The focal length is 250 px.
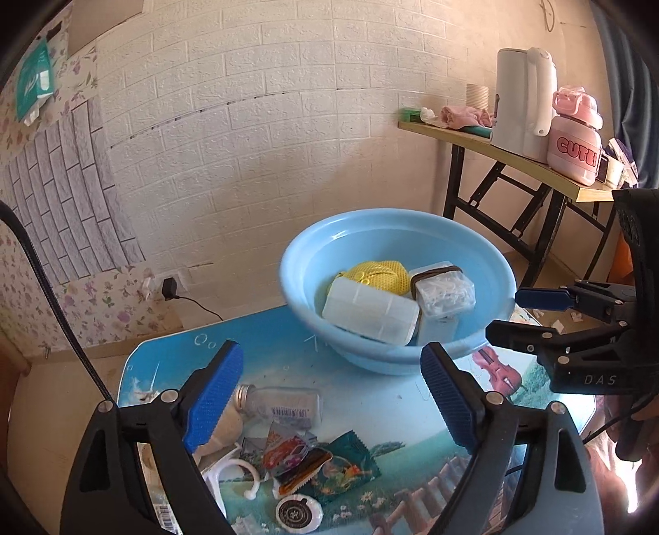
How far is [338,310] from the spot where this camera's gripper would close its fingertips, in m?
0.031

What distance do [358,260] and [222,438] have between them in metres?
0.283

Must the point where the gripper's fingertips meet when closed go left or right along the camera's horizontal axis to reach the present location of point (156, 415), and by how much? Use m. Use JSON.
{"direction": "left", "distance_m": 0.054}

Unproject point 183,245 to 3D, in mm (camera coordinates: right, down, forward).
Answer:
(-474, -94, 706)

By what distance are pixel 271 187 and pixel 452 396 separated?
719 mm

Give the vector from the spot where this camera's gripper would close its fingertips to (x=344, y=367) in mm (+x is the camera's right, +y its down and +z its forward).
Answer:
(15, 66, 132)

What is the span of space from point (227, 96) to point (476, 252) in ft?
2.188

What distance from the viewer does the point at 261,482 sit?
0.161 meters

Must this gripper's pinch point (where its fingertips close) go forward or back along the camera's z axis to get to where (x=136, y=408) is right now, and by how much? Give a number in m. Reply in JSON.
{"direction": "back", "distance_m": 0.074}

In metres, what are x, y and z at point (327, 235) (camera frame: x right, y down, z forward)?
(-0.005, -0.052, 0.332)

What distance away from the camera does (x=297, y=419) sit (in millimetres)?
197

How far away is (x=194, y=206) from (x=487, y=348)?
2.530ft

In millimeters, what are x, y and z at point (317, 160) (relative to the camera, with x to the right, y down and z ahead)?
(-39, -332, 682)

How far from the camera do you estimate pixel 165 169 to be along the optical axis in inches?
21.80

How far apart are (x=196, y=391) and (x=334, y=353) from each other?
0.720 feet

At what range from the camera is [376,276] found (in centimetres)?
28.3

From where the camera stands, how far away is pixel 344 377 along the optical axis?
0.253m

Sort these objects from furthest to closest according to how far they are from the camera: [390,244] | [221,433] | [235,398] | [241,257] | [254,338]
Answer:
1. [241,257]
2. [390,244]
3. [254,338]
4. [235,398]
5. [221,433]

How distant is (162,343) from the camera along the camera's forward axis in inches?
11.67

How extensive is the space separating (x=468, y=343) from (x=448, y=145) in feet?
2.752

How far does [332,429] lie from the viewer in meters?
0.206

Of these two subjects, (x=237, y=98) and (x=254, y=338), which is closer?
(x=254, y=338)

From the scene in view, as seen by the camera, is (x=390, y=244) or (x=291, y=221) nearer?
(x=390, y=244)

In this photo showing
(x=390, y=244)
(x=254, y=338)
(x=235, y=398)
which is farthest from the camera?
(x=390, y=244)

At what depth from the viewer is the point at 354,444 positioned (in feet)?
0.600

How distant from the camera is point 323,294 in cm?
32.2

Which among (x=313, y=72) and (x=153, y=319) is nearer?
(x=313, y=72)
